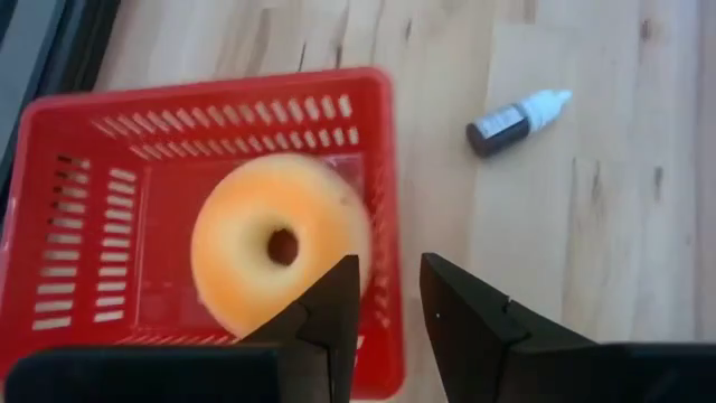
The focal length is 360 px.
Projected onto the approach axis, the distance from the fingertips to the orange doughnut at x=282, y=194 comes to 0.05 m.
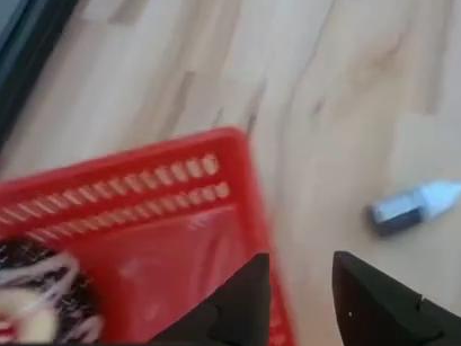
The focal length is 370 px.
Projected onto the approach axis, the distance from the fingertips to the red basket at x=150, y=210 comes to 0.08 m.
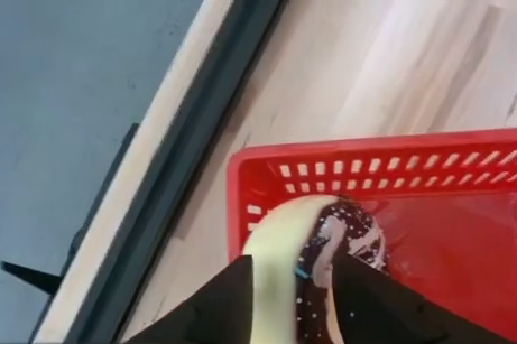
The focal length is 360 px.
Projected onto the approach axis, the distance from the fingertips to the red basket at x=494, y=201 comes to 0.06 m.
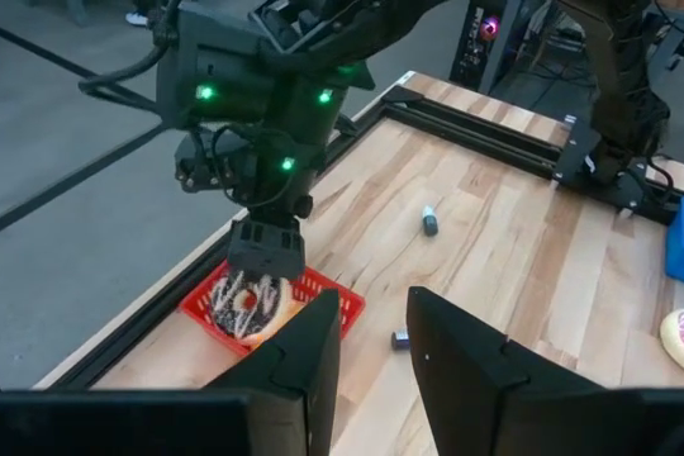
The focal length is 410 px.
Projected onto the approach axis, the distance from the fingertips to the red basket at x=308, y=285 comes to 0.30 m.
